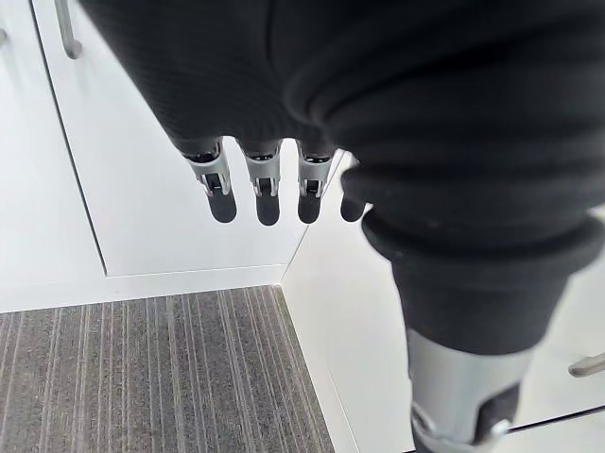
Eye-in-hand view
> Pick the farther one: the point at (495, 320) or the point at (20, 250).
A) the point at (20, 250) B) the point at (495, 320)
A
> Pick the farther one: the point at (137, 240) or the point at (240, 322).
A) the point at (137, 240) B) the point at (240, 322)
B
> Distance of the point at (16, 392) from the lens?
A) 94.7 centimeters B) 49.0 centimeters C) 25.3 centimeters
B
